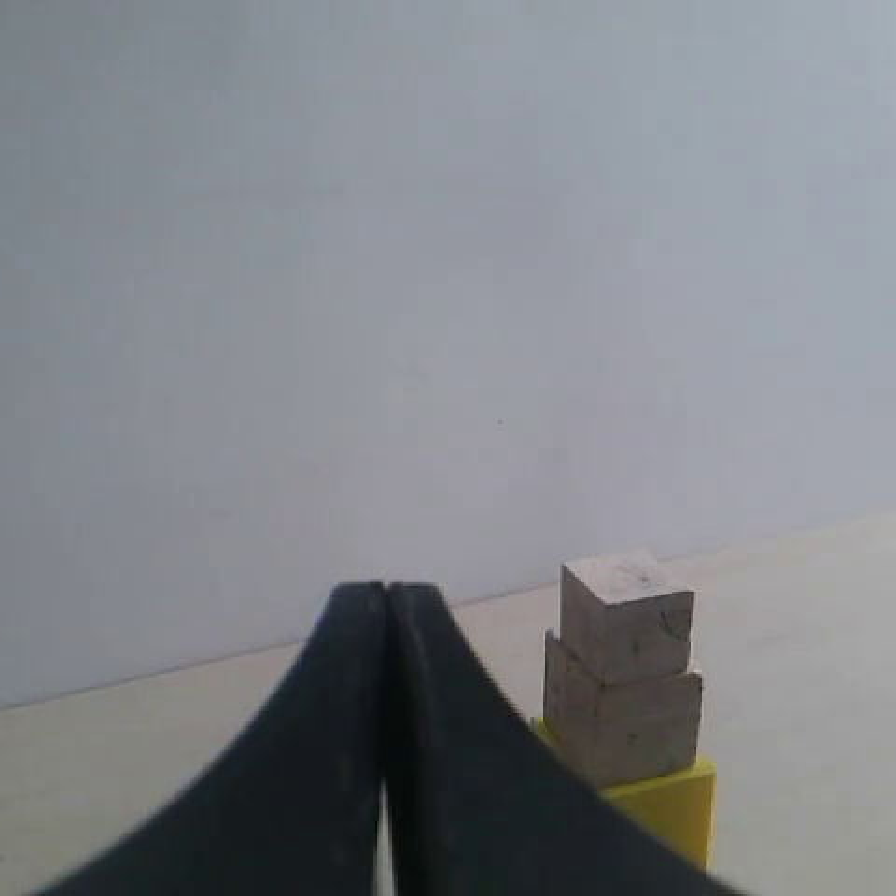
Reading the photo as a north-up map, which of the smaller wooden cube at column 622, row 607 or the yellow cube at column 672, row 803 would you reach first when walking in from its southern edge? Answer in JSON.
=> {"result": "the yellow cube"}
Pulling the yellow cube at column 672, row 803 toward the side edge of the photo it's closest to: left or right? Answer in JSON.
=> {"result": "right"}
